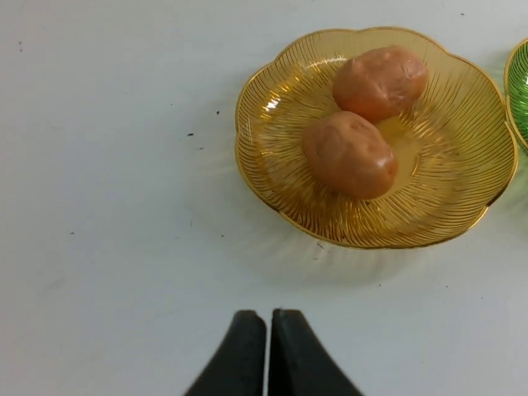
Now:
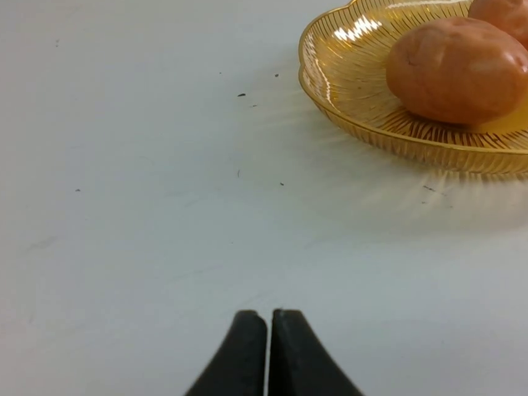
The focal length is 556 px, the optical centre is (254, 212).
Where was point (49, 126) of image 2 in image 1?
[33, 159]
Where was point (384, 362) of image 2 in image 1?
hidden
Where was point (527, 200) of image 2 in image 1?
[379, 260]
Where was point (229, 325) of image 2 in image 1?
[189, 356]
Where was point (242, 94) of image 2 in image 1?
[190, 134]
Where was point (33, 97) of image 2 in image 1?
[12, 120]
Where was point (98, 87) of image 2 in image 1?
[67, 111]
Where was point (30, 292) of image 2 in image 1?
[54, 327]
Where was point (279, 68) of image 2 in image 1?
[219, 102]
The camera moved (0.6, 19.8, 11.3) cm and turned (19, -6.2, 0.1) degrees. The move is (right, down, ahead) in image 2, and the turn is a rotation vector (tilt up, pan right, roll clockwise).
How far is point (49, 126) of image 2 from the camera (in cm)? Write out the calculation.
In image 1: (33, 159)
Lens distortion: small
Without the rotation = (33, 159) rotated by (-19, 6.2, -0.1) degrees = (96, 345)
Parallax in y = 345 − 126 = 219 px
Pixels from centre = 345 − 212 = 133 px
Depth = (focal length × move down − pixels from centre × move ahead) / parallax = (556 × 19.8 − 133 × 11.3) / 219 = (11008.8 − 1502.9) / 219 = 9505.9 / 219 = 43.4 cm
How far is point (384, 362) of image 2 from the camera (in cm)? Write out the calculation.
In image 1: hidden, so can't triangulate
Depth by eye ≈ 24.5 cm
